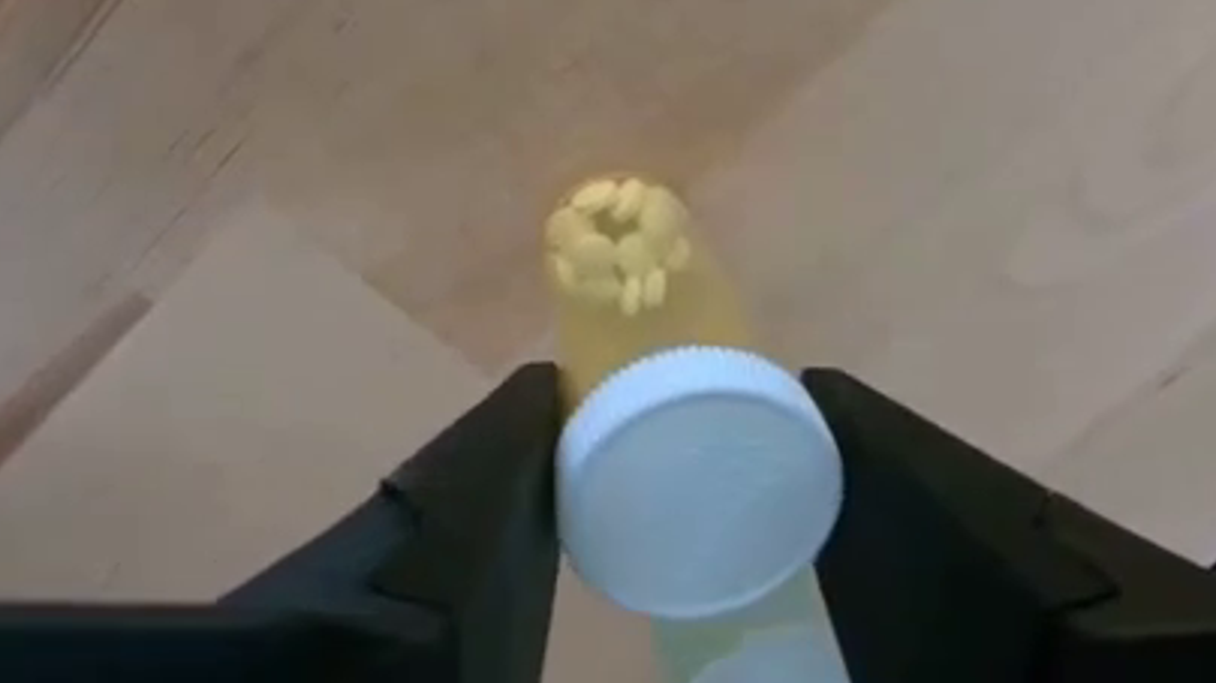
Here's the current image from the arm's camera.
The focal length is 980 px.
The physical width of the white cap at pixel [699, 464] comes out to 2.6cm.
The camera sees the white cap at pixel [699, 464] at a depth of 8.6cm.
